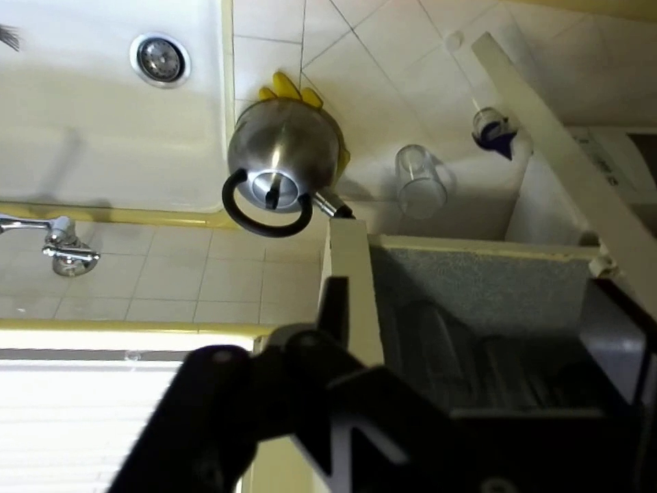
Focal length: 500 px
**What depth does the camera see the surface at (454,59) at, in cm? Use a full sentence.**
Seen from the camera, the surface at (454,59) lies at a depth of 83.4 centimetres.

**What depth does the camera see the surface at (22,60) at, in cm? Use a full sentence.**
Seen from the camera, the surface at (22,60) lies at a depth of 100.8 centimetres.

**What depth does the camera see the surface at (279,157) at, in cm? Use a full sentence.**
Seen from the camera, the surface at (279,157) lies at a depth of 82.4 centimetres.

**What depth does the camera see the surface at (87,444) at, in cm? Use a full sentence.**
Seen from the camera, the surface at (87,444) lies at a depth of 71.7 centimetres.

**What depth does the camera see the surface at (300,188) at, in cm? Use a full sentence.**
Seen from the camera, the surface at (300,188) lies at a depth of 83.2 centimetres.

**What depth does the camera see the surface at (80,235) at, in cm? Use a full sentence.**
Seen from the camera, the surface at (80,235) lies at a depth of 101.8 centimetres.

